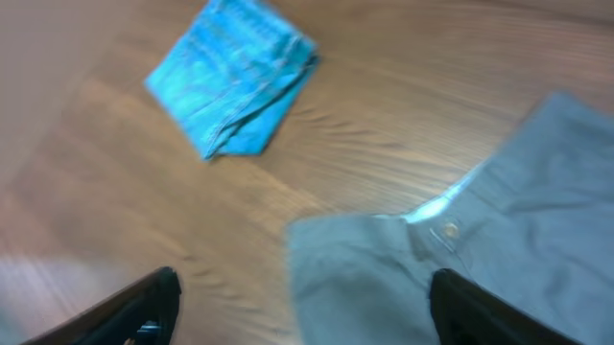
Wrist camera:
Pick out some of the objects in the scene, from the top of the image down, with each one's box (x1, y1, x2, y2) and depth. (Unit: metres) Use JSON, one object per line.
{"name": "blue folded cloth", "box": [145, 0, 318, 160], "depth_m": 0.492}
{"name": "gray pants", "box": [288, 94, 614, 345], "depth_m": 0.348}

